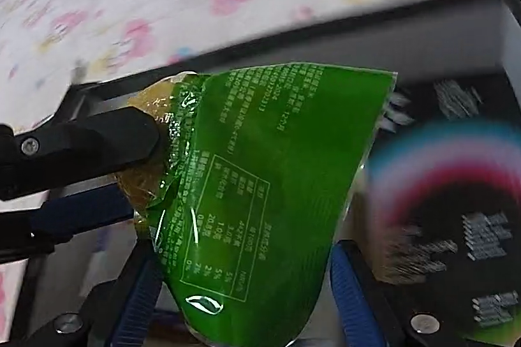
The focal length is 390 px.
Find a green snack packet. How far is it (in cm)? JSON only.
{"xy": [244, 211], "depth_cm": 10.5}
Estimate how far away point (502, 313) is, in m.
0.15
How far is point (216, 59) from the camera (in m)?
0.24
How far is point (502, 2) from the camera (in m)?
0.18
